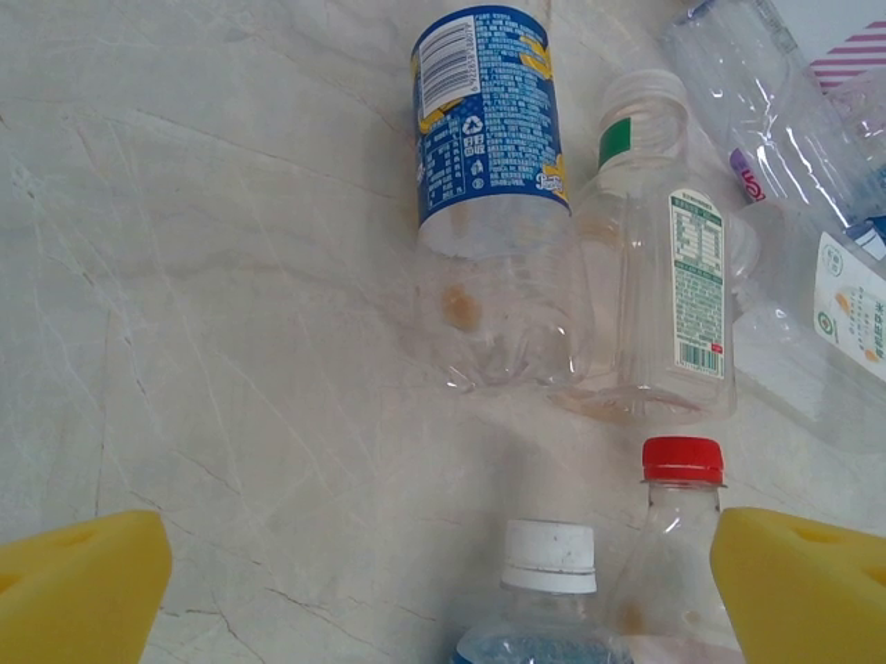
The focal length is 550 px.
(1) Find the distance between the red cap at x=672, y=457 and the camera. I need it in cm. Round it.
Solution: 21 cm.
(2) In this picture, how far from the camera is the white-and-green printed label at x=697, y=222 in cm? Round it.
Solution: 22 cm.
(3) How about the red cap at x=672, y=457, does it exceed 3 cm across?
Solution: No.
